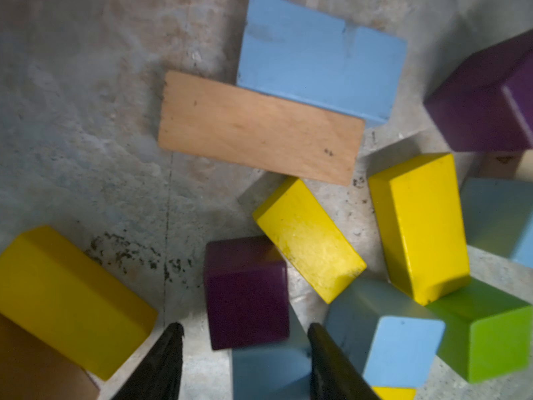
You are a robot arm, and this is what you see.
### Longest side of the yellow brick at x=44, y=285 — how long? Answer in a sentence.
It comes to about 2 inches.

### Q: distance between the yellow brick at x=44, y=285 and the blue block at x=326, y=63? Tell me briefly.
Roughly 5 inches.

